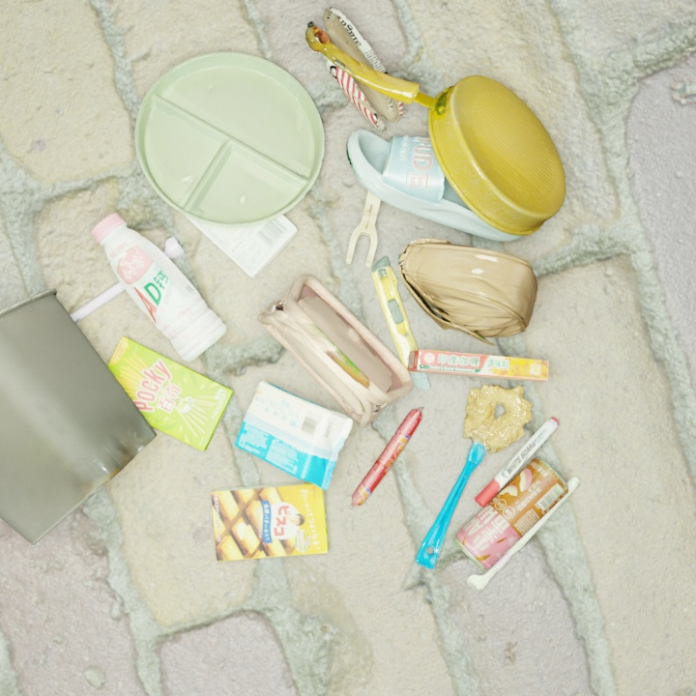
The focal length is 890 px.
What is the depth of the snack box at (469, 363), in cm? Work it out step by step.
Edge pixels: (409, 359), (548, 371)
Actual size across the line of sight ≈ 16.8 cm
Apparent size = √((548 - 409)² + (371 - 359)²) = 140 px
Distance from the camera = focal length · actual size / apparent size = 890 · 16.8 / 140 = 106.8 cm
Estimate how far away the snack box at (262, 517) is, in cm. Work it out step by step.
Edge pixels: (213, 526), (326, 517)
Actual size across the line of sight ≈ 14.0 cm
Apparent size = √((326 - 213)² + (526 - 517)²) = 113 px
Distance from the camera = focal length · actual size / apparent size = 890 · 14.0 / 113 = 110.3 cm
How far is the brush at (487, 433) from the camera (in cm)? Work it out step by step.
Edge pixels: (490, 384), (432, 569)
Actual size across the line of sight ≈ 23.9 cm
Apparent size = √((490 - 432)² + (569 - 384)²) = 194 px
Distance from the camera = focal length · actual size / apparent size = 890 · 23.9 / 194 = 109.6 cm
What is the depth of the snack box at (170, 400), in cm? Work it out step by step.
Edge pixels: (107, 364), (220, 420)
Actual size across the line of sight ≈ 15.7 cm
Apparent size = √((220 - 107)² + (420 - 364)²) = 126 px
Distance from the camera = focal length · actual size / apparent size = 890 · 15.7 / 126 = 110.9 cm
